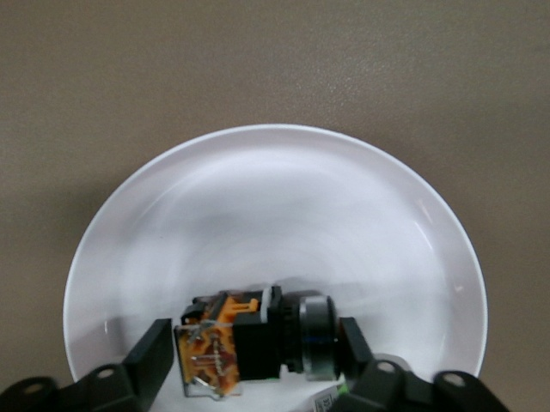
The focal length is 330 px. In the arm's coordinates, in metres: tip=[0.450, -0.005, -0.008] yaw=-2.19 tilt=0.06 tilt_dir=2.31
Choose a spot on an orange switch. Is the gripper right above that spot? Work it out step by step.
Orange switch: at (249, 343)
Spot straight below the gripper: (254, 328)
Gap right in the picture ≈ 0.000 m
Gap up in the picture ≈ 0.009 m (as if seen from straight overhead; perspective puts the point's pixel below the landing spot)
Picture right, in the arm's axes = (cos(yaw), sin(yaw)) = (cos(-2.19), sin(-2.19)) = (-0.580, -0.814)
Picture up, in the arm's axes = (-sin(yaw), cos(yaw)) = (0.814, -0.580)
Move = gap right × picture right + gap up × picture up = 0.000 × (-0.580, -0.814) + 0.009 × (0.814, -0.580) = (0.007, -0.005) m
Goal = tip + move = (0.450, -0.005) + (0.007, -0.005) = (0.457, -0.010) m
Length of the move = √(0.007² + (-0.005)²) = 0.009 m
Lined up (within 0.02 m)? 0.009 < 0.02, so yes
